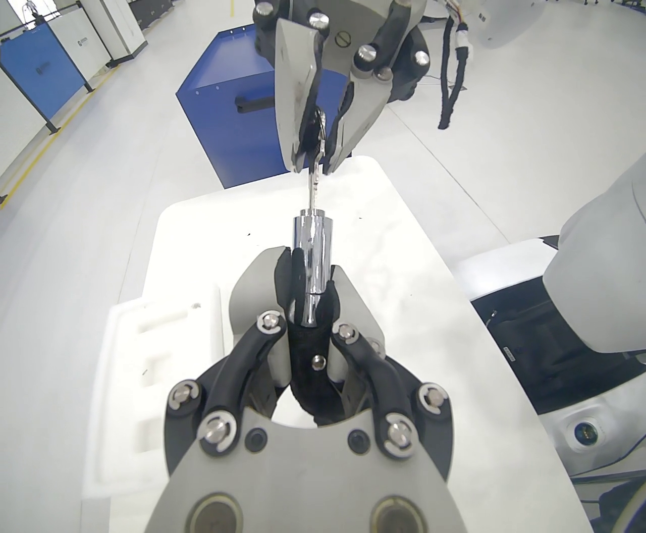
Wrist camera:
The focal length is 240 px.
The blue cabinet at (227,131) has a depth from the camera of 61.3 cm.
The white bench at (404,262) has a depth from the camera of 45.2 cm.
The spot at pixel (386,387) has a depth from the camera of 7.0 cm.
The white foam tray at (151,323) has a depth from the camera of 42.4 cm.
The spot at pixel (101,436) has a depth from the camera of 32.0 cm.
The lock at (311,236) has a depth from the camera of 11.2 cm.
